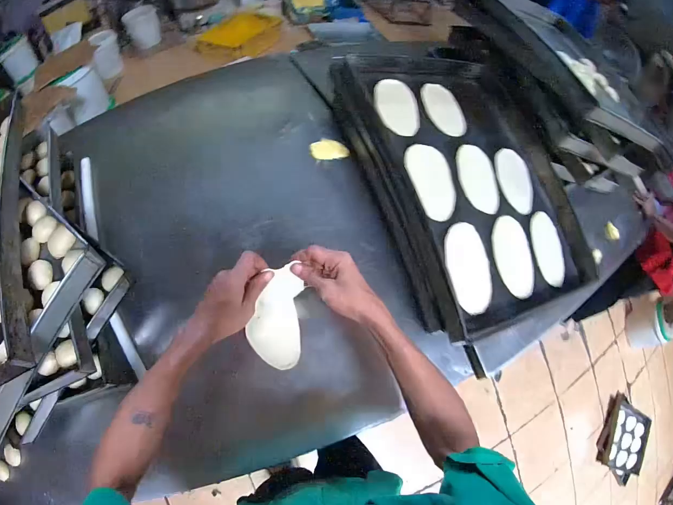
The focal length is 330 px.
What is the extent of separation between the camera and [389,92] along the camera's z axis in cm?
66.7

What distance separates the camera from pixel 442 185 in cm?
60.4

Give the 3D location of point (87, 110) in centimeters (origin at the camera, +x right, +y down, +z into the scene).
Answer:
(-107.1, -69.4, 109.0)

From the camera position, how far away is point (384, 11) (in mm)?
2387

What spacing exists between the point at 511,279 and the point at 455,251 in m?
0.133

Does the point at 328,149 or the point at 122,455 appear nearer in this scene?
the point at 122,455

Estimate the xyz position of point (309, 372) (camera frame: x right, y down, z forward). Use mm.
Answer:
(-41, 200, 533)

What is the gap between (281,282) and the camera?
1.891ft

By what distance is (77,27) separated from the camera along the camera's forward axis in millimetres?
1485

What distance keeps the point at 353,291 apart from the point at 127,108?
2.926ft

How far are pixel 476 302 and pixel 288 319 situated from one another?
33.1 cm

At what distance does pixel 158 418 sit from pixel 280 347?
25.2 centimetres

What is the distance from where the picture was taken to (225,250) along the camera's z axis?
0.611m

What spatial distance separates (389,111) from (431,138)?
10.2 centimetres

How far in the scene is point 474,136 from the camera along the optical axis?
2.236 ft

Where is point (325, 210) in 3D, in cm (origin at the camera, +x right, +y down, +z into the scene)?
(-2.0, -8.3, 66.5)

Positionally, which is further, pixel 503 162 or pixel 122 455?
pixel 503 162

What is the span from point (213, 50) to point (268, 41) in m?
0.390

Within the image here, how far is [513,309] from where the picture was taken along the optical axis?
566mm

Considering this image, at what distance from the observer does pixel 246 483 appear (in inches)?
42.45
